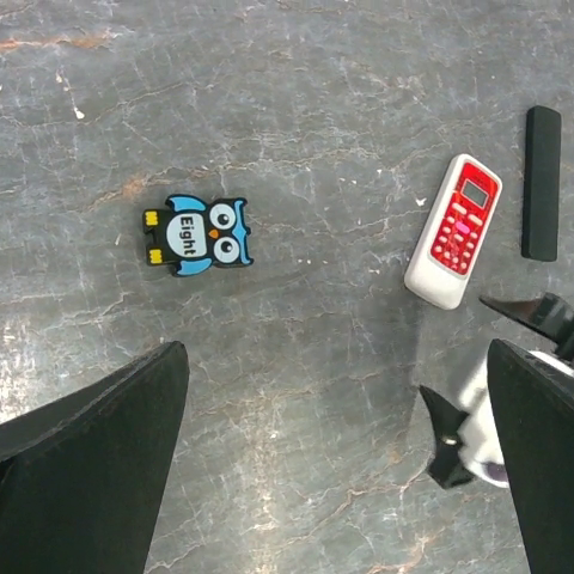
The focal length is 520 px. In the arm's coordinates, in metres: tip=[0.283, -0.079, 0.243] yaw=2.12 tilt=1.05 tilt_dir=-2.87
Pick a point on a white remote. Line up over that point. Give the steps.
White remote: at (449, 245)
Where the gripper would land: (196, 348)
Error right in the picture ≈ 0.202 m
Error up in the picture ≈ 0.084 m
Picture right, in the arm's axes = (cos(yaw), sin(yaw)) = (cos(2.12), sin(2.12)) = (-0.522, 0.853)
Picture up, in the arm's axes = (-sin(yaw), cos(yaw)) = (-0.853, -0.522)
Move = error right × picture right + error up × picture up = 0.202 × (-0.522, 0.853) + 0.084 × (-0.853, -0.522) = (-0.177, 0.128) m
Target = tip + move = (0.283, -0.079) + (-0.177, 0.128) = (0.106, 0.049) m
Distance to move = √((-0.177)² + 0.128²) = 0.218 m
Lined up already (within 0.02 m)? 0.218 ≥ 0.02, so no
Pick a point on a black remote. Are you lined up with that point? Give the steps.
Black remote: at (541, 206)
Where the gripper would land: (196, 348)
Error right in the picture ≈ 0.317 m
Error up in the picture ≈ 0.132 m
Picture right, in the arm's axes = (cos(yaw), sin(yaw)) = (cos(2.12), sin(2.12)) = (-0.522, 0.853)
Picture up, in the arm's axes = (-sin(yaw), cos(yaw)) = (-0.853, -0.522)
Move = error right × picture right + error up × picture up = 0.317 × (-0.522, 0.853) + 0.132 × (-0.853, -0.522) = (-0.278, 0.201) m
Target = tip + move = (0.283, -0.079) + (-0.278, 0.201) = (0.005, 0.122) m
Distance to move = √((-0.278)² + 0.201²) = 0.343 m
Lined up (within 0.02 m)? 0.343 ≥ 0.02, so no
